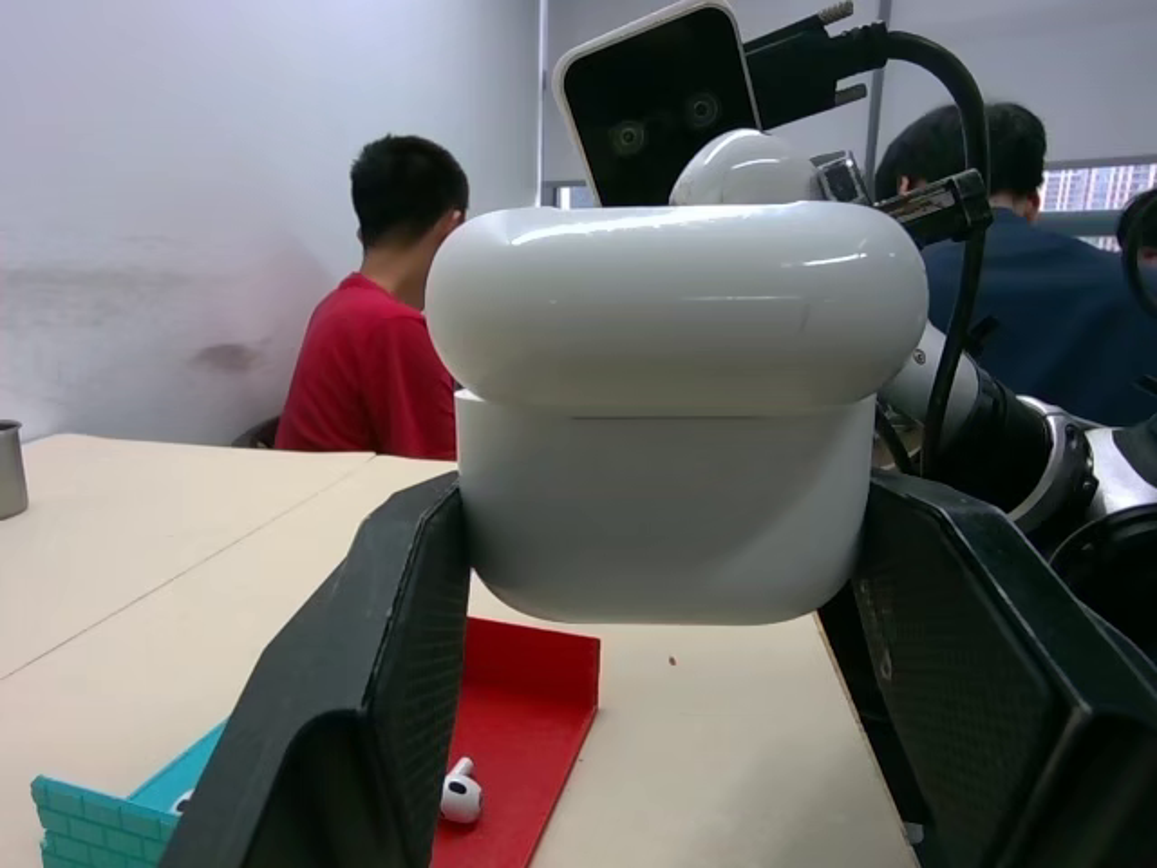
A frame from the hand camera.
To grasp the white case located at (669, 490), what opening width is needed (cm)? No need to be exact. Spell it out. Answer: five centimetres
